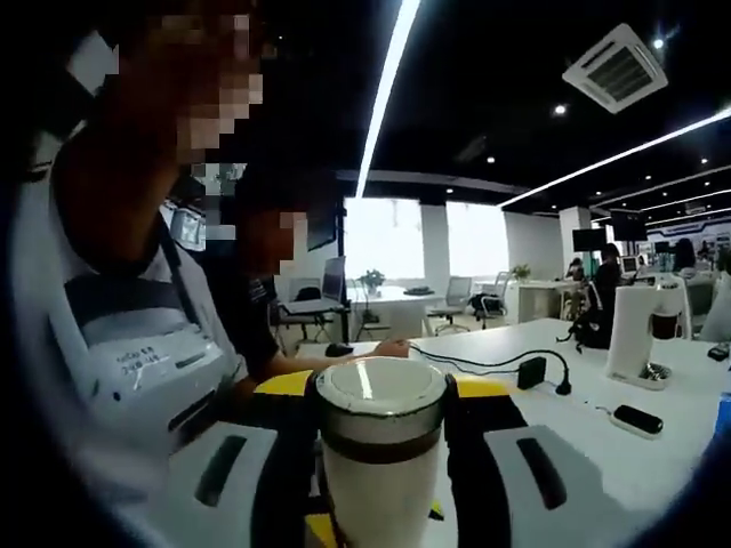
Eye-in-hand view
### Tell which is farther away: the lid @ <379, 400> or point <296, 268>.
point <296, 268>

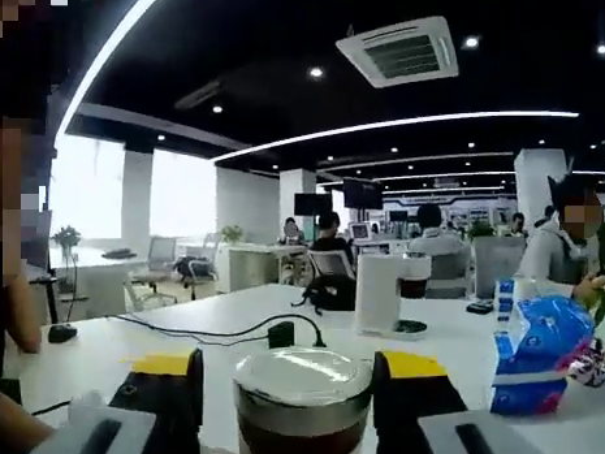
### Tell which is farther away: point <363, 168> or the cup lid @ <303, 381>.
point <363, 168>

